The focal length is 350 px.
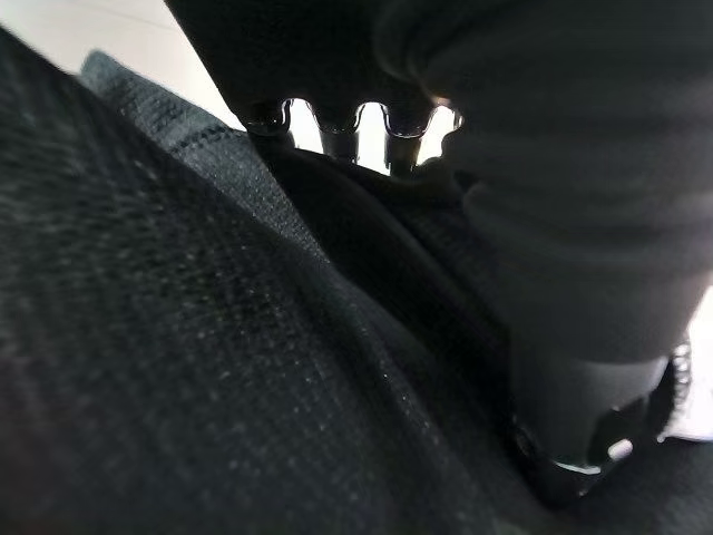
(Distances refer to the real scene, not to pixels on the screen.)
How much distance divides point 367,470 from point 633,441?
0.065 m

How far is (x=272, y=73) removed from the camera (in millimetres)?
74

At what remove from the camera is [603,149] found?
0.049 m

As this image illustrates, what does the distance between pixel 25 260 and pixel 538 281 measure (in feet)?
0.265

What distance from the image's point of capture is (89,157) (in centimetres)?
5.5

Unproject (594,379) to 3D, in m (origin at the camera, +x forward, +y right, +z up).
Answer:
(0.074, 0.049, -0.020)

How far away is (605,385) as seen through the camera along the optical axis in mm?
74

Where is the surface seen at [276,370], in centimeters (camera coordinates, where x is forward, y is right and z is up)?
(6.2, -1.6, -1.5)

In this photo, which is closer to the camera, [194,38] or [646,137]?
[646,137]

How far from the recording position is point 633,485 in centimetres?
8.4

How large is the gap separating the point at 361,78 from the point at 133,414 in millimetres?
74

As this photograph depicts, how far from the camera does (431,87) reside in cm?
6.1

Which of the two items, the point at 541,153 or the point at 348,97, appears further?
the point at 348,97

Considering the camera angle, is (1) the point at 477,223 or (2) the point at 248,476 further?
(1) the point at 477,223

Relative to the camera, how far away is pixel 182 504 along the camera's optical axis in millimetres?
43

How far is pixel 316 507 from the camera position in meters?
0.055

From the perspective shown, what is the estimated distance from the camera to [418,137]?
0.351 ft

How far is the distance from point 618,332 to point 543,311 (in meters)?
0.014

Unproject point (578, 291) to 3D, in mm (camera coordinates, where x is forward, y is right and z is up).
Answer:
(64, 39, -1)

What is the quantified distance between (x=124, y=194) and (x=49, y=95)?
1.7 cm

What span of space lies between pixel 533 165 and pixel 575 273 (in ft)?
0.068
